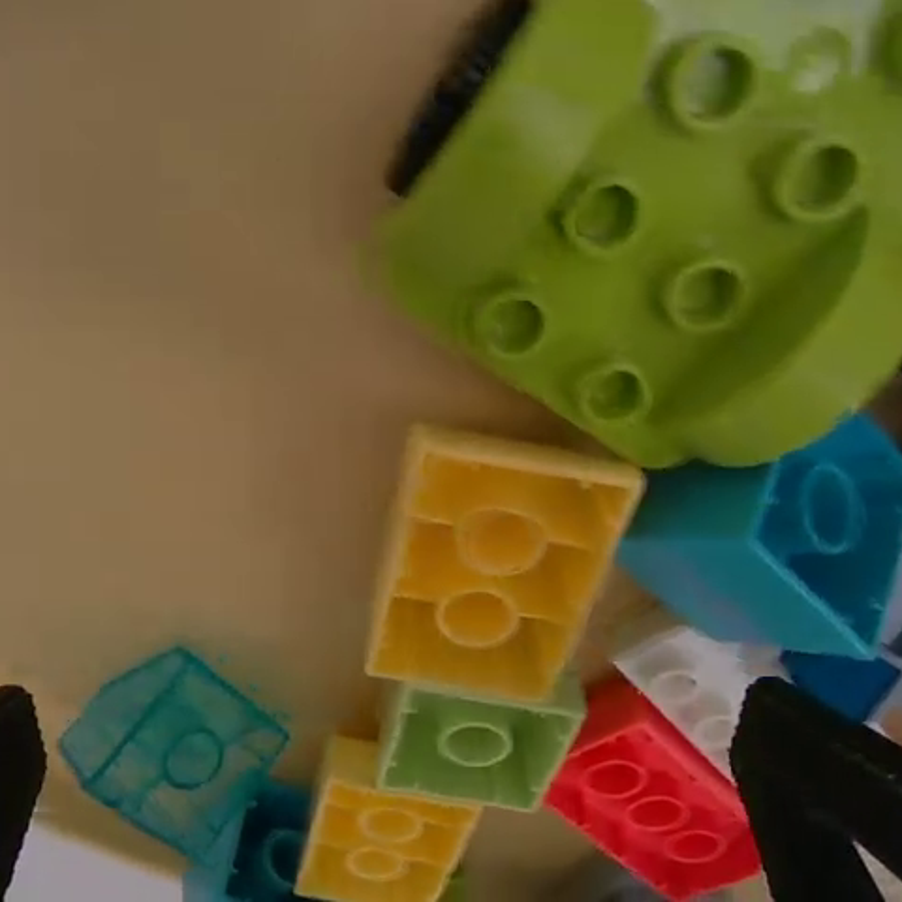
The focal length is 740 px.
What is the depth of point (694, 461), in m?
0.109
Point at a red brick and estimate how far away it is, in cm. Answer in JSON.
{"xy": [653, 790], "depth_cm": 15.9}
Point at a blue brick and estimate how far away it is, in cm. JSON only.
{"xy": [784, 536], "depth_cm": 10.2}
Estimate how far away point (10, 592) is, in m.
0.159
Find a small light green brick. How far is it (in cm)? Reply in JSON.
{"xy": [478, 743], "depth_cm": 14.0}
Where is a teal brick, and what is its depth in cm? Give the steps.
Location: (175, 743)
Opposite edges: (98, 691), (247, 803)
Size in pixels = √((247 − 98)² + (803 − 691)²) = 186 px
Physical size ≈ 4.4 cm
Depth = focal length × physical size ÷ size in pixels = 740 × 4.4 ÷ 186 = 17.5 cm
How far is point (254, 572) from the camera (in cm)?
14.9
